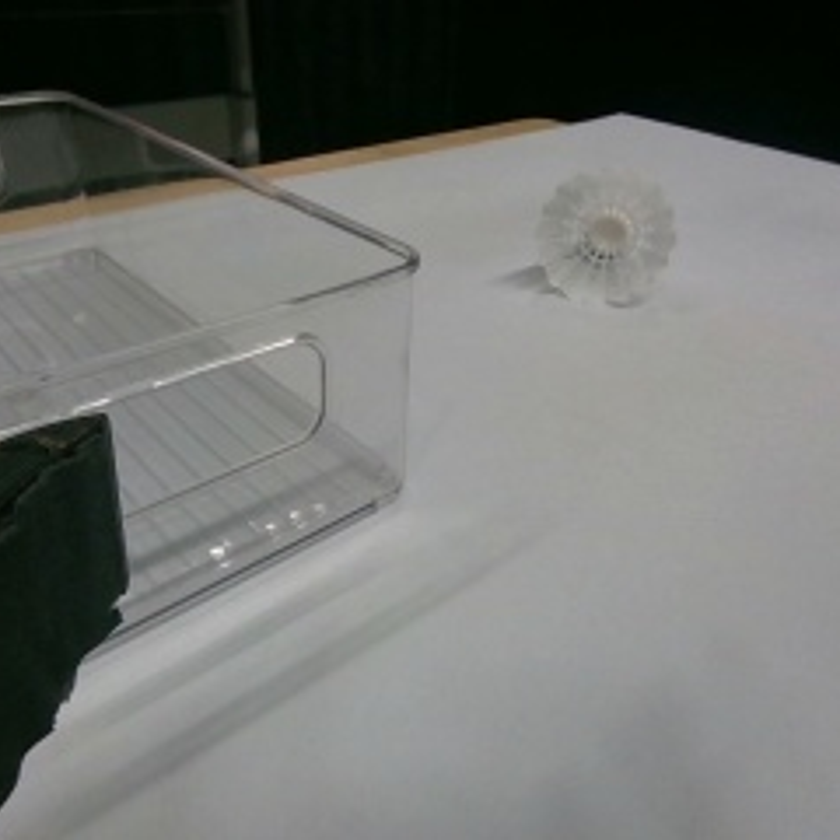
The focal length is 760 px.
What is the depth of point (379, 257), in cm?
20.9
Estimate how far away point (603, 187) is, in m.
0.369
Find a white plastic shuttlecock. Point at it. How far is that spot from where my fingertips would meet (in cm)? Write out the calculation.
Where the fingertips would meet: at (488, 470), depth ≈ 11.4 cm
White plastic shuttlecock: at (607, 236), depth ≈ 37.2 cm
Forward = object depth - fingertip depth = 37.2 - 11.4 = 25.8 cm
Right of the fingertips ≈ 8.0 cm
Down from the fingertips ≈ -9.8 cm
Total distance = √(forward² + right² + down²) = √(25.8² + 8.0² + (-9.8)²) = 28.7 cm
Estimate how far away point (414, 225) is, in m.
0.445
